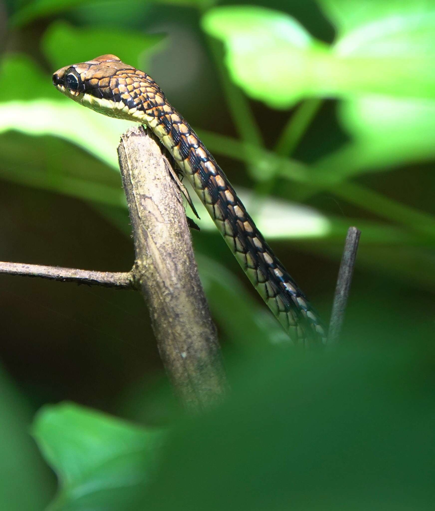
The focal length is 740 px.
### Distance from the spot at pixel [427, 65] to the thin twig at [169, 272] in inches?
4.1 inches

### Find the real distance, not the image one, between the spot at pixel [88, 95] and the blurred foreground leaf at [95, 456]. In inches, please.
3.2 inches

### Who's farther from the camera here, the spot at pixel [364, 162] or the thin twig at [169, 272]?
the spot at pixel [364, 162]

### Of the spot at pixel [88, 95] and the spot at pixel [427, 65], which one is farther from the camera?
the spot at pixel [427, 65]

### Give the depth of the blurred foreground leaf at [95, 456] relative to the camera. In inches, please.
6.7 inches

### What's the depth of the spot at pixel [333, 424] in this frame in inches?
3.1 inches

### I need the actual distance from the spot at pixel [364, 162] to the spot at pixel [333, 424], not the on-screen one. In inches, please.
7.1 inches

